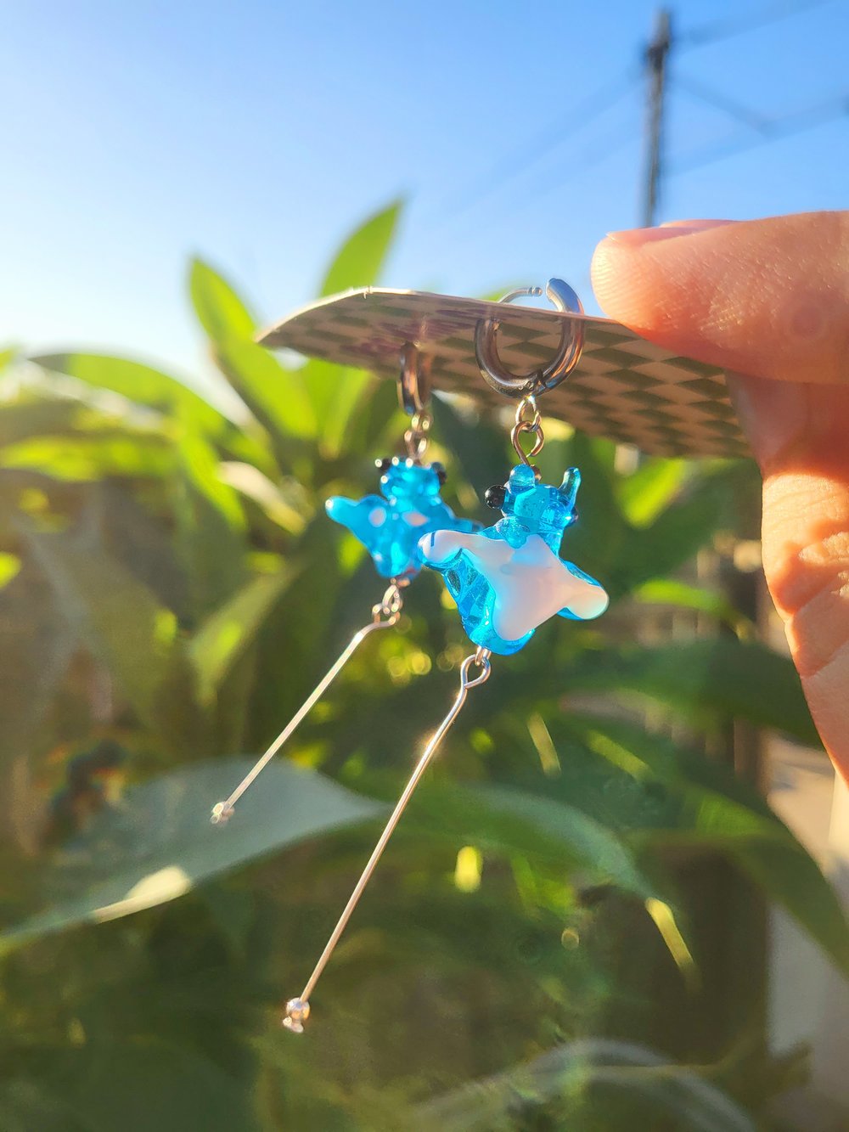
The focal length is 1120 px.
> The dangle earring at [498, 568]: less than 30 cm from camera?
Yep.
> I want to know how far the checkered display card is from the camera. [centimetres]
~12.9 cm.
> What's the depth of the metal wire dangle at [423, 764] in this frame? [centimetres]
~12.1 cm.
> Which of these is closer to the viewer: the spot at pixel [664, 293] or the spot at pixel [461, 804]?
The spot at pixel [664, 293].
